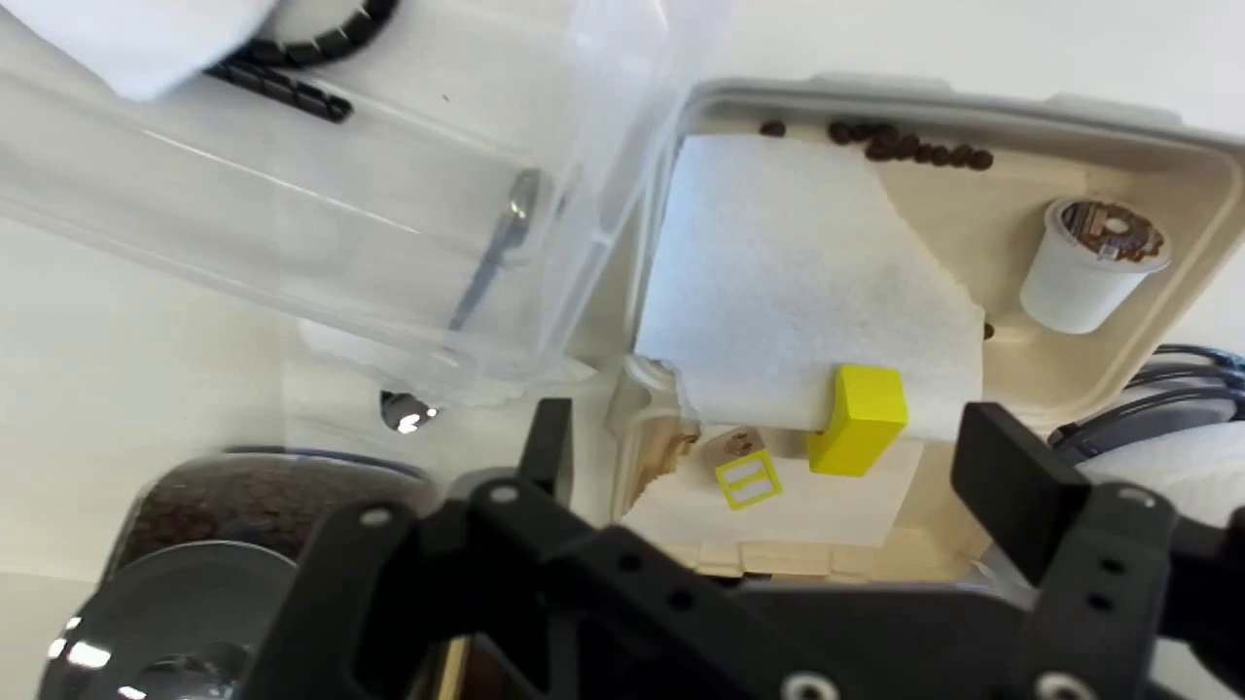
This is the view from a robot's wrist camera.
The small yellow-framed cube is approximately 0.03 m in width.
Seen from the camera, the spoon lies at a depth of 0.34 m.
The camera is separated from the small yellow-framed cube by 0.42 m.
